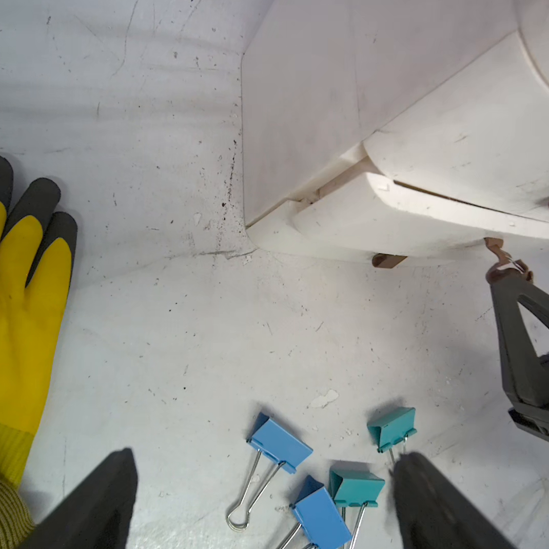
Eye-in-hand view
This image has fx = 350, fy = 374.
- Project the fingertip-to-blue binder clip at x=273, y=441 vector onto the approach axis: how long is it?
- approx. 134 millimetres
